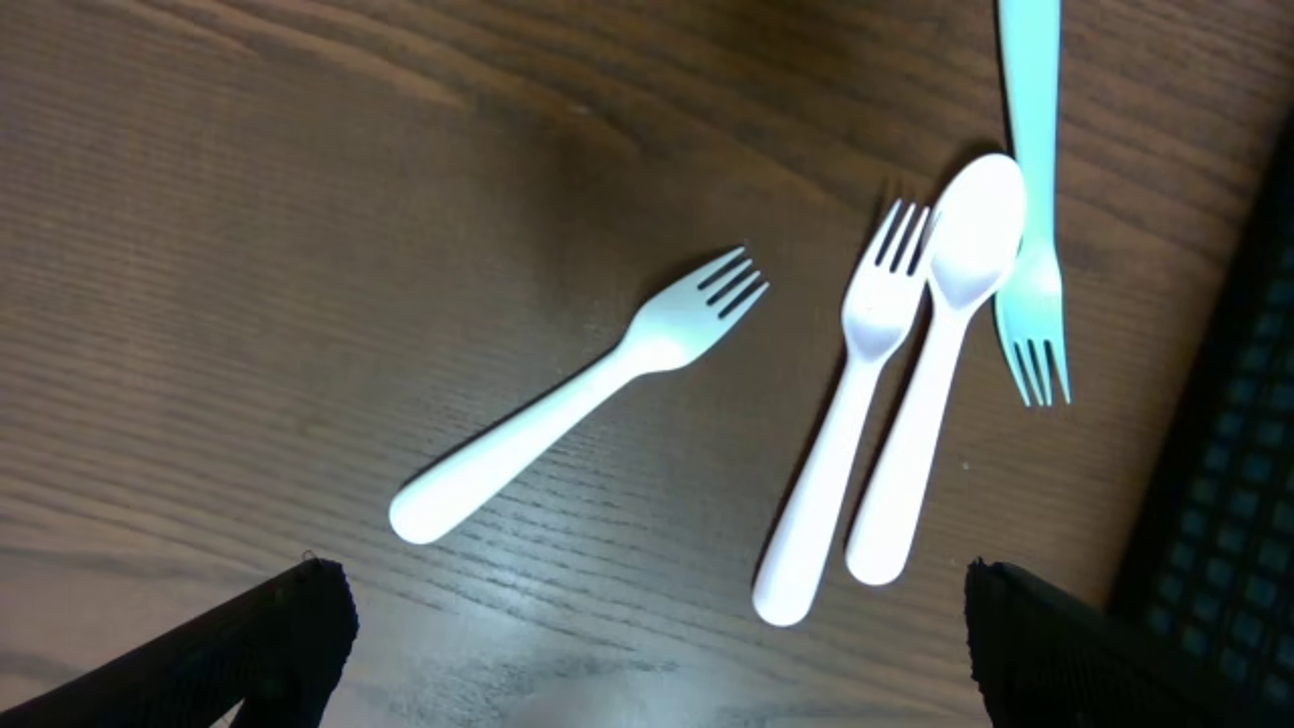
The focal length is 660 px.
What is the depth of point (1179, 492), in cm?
24.2
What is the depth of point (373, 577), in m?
0.240
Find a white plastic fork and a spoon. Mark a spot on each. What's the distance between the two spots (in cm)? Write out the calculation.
White plastic fork: pixel (882, 296), depth ≈ 23.7 cm
Spoon: pixel (977, 215), depth ≈ 23.1 cm
Offset in the image plane ≈ 4.2 cm
Depth offset = 23.7 - 23.1 = 0.6 cm
Total distance = √(offset in the image plane² + depth offset²) = √(4.2² + 0.6²) = 4.2 cm
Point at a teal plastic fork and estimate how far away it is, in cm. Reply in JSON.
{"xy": [1032, 296], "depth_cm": 23.9}
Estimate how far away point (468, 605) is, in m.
0.243
